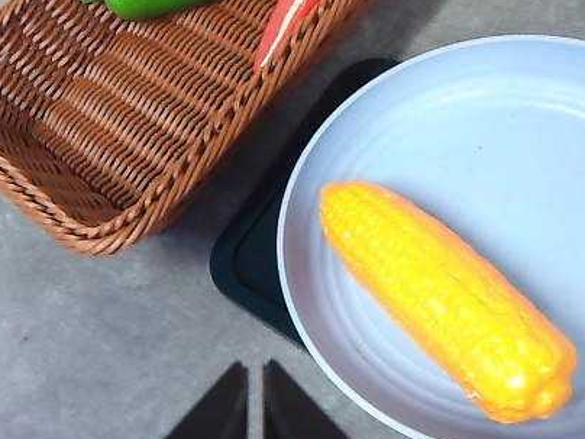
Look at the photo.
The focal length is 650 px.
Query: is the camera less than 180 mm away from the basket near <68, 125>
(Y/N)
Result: N
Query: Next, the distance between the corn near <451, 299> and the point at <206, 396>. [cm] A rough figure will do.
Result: About 17 cm, straight-line.
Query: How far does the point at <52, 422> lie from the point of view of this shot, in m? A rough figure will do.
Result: Its depth is about 0.33 m.
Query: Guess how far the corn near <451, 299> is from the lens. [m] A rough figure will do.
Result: Close to 0.26 m.
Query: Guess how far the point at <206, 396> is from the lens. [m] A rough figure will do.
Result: About 0.10 m from the camera.
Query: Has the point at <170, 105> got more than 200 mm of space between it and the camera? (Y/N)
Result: Y
